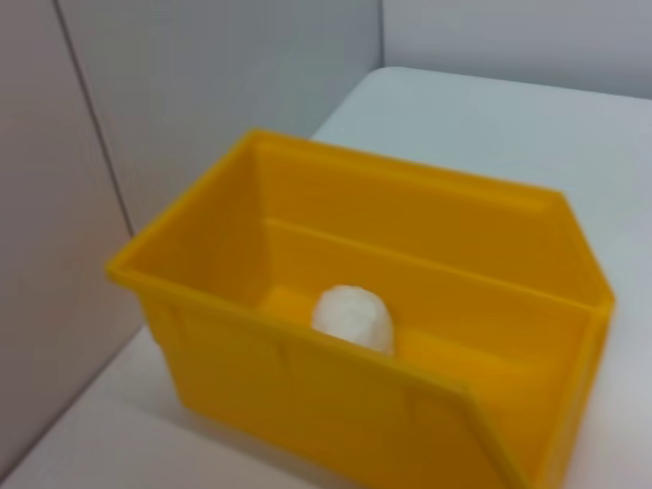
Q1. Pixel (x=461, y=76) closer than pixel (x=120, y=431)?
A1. No.

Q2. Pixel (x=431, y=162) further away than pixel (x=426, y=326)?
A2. Yes.

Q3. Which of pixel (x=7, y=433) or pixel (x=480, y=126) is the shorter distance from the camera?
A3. The closer one is pixel (x=7, y=433).

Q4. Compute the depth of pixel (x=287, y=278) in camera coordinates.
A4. That's 491 mm.

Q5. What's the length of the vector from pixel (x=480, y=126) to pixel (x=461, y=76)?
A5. Looks like 95 mm.

